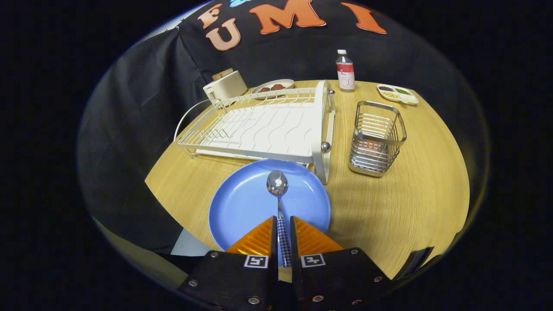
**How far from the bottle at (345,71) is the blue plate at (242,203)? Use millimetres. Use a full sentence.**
The segment joining the blue plate at (242,203) and the bottle at (345,71) has a length of 497 millimetres.

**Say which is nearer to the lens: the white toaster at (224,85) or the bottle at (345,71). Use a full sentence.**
Of the white toaster at (224,85) and the bottle at (345,71), the lower depth value goes to the bottle.

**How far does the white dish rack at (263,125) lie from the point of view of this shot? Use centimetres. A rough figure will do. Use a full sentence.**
The camera is separated from the white dish rack at (263,125) by 36 centimetres.

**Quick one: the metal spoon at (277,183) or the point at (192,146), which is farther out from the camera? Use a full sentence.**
Of the point at (192,146) and the metal spoon at (277,183), the one sitting further away is the point at (192,146).

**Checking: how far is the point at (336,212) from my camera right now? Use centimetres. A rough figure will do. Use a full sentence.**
Relative to the camera, the point at (336,212) sits at a depth of 18 centimetres.

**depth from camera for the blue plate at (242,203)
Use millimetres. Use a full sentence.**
The range from the camera to the blue plate at (242,203) is 219 millimetres.

